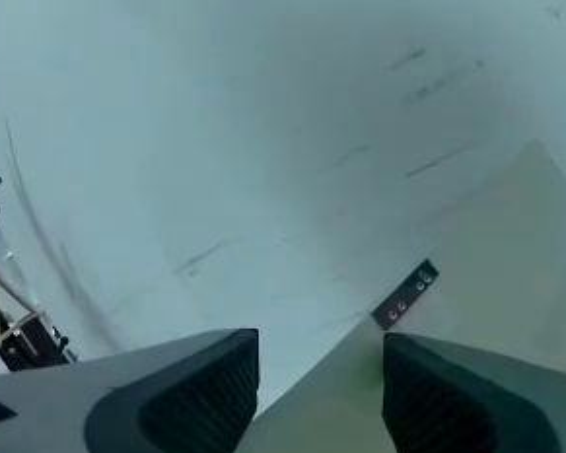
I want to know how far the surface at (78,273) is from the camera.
around 67cm

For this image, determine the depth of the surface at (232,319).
around 44cm

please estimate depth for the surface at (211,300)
around 45cm

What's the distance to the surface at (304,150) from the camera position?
around 29cm

